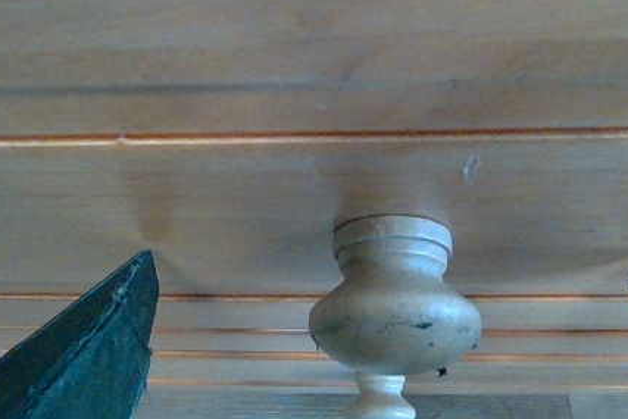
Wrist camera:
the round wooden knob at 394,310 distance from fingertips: 1.0 inches
